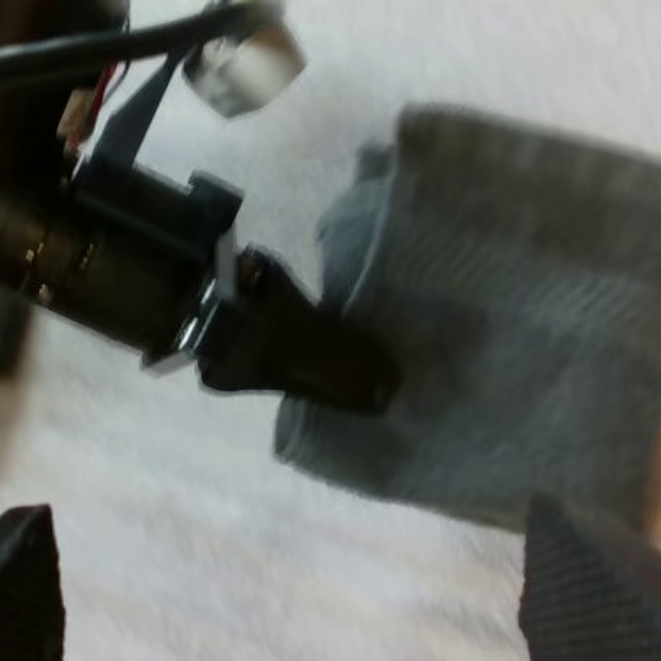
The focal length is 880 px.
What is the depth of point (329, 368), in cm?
34.1
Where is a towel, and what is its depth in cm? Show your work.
Pixel: (522, 377)
Edges: (454, 517), (540, 126)
Size in the image = sqrt((540 - 454)^2 + (517 - 126)^2) = 400 px
True size ≈ 18.5 cm
Distance = focal length * true size / size in the image = 880 * 18.5 / 400 = 40.7 cm
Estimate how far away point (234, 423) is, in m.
0.489
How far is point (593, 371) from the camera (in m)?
0.380
